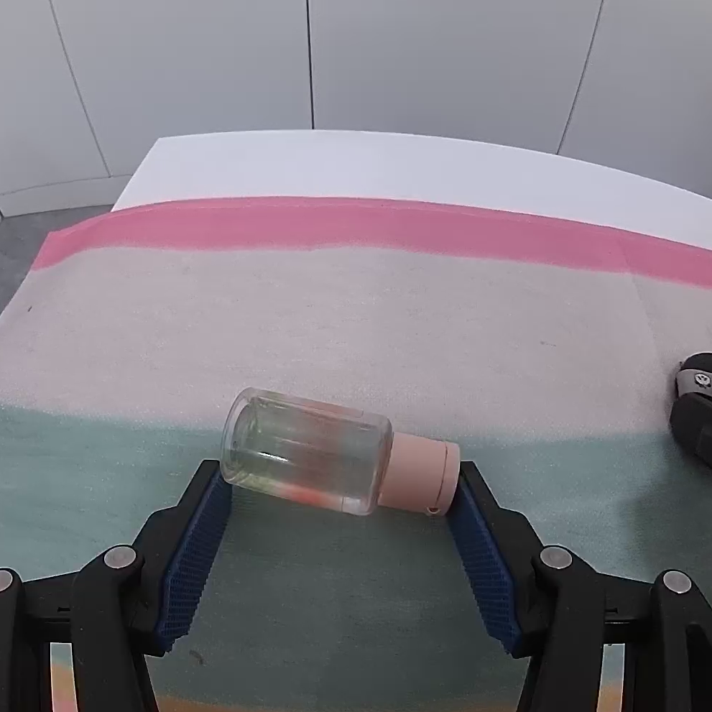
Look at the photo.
Grasp planning: width of the bottle at [295, 449]? Measure in m.
0.025 meters
What would the bottle at [295, 449] measure tip to tip?
1) 0.038 meters
2) 0.024 meters
3) 0.059 meters
3) 0.059 meters
Camera distance of the striped cloth at [339, 669]?
1) 0.205 meters
2) 0.101 meters
2) 0.101 meters
